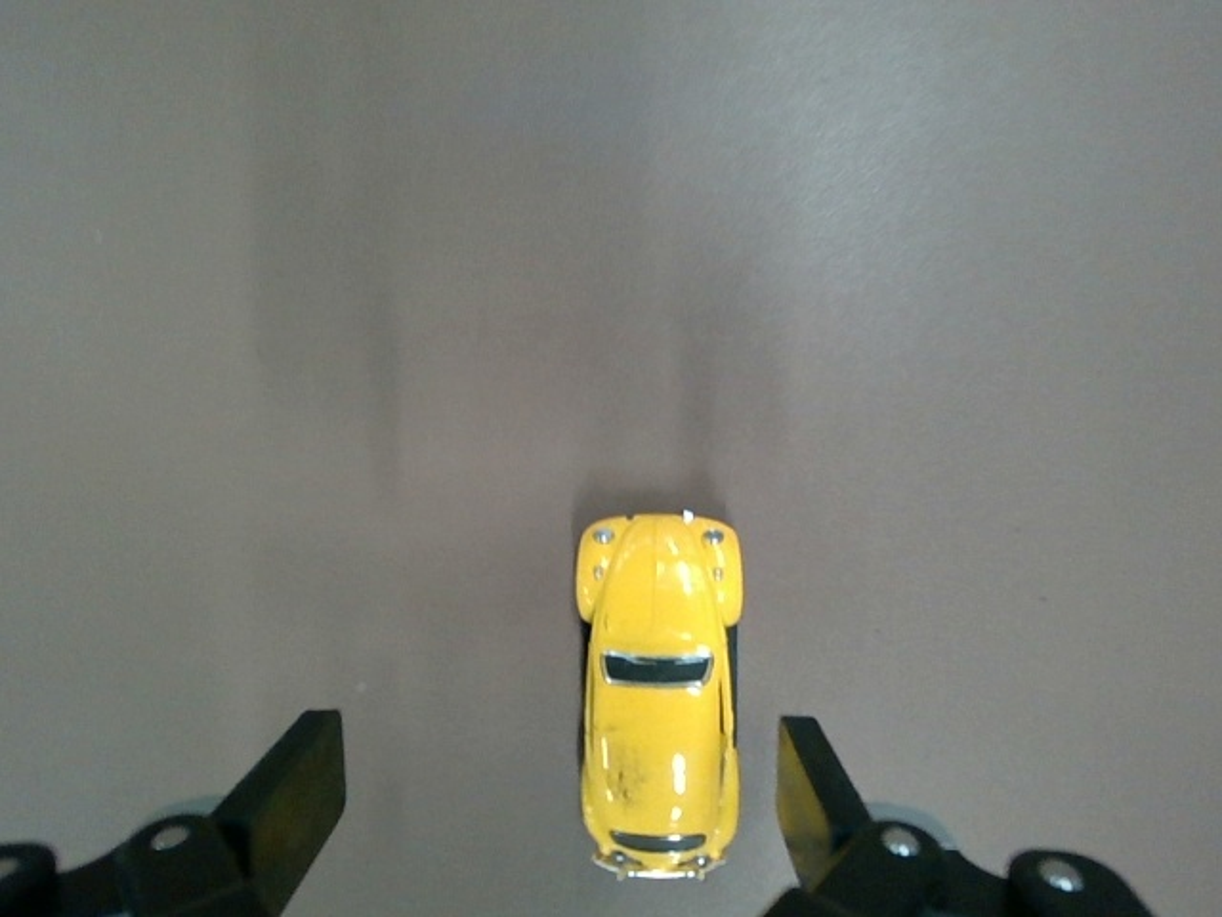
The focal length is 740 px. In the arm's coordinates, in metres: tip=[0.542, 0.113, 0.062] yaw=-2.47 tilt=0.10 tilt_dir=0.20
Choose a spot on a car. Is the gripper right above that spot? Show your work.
Car: pixel (659, 719)
Going straight down, the gripper lands at: (585, 673)
Offset right in the image ≈ 0.019 m
Offset up in the image ≈ -0.010 m
Image right, in the arm's axes = (cos(yaw), sin(yaw)) = (cos(-2.47), sin(-2.47)) = (-0.783, -0.622)
Image up, in the arm's axes = (-sin(yaw), cos(yaw)) = (0.622, -0.783)
Move = offset right × image right + offset up × image up = 0.019 × (-0.783, -0.622) + (-0.010) × (0.622, -0.783) = (-0.021, -0.004) m
Target = tip + move = (0.542, 0.113) + (-0.021, -0.004) = (0.521, 0.109) m
Distance to move = √((-0.021)² + (-0.004)²) = 0.021 m
Lined up (within 0.02 m)? 0.021 ≥ 0.02, so no
